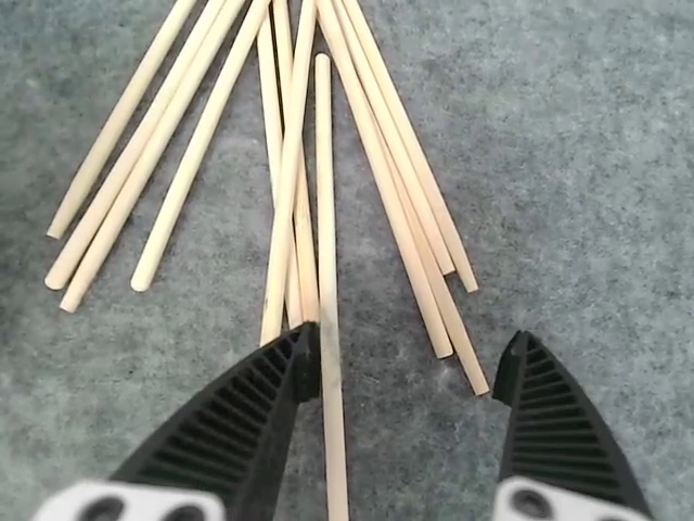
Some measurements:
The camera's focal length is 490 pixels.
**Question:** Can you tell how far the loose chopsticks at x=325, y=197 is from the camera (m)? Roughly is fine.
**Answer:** 0.17 meters

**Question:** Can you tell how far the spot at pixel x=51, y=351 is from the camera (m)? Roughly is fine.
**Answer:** 0.15 meters

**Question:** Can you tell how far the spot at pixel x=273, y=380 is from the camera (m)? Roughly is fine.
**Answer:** 0.11 meters

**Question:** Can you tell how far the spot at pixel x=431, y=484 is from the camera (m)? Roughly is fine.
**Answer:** 0.15 meters

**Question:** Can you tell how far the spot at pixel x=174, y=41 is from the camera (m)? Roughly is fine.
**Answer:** 0.18 meters

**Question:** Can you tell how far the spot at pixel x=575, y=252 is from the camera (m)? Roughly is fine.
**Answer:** 0.17 meters

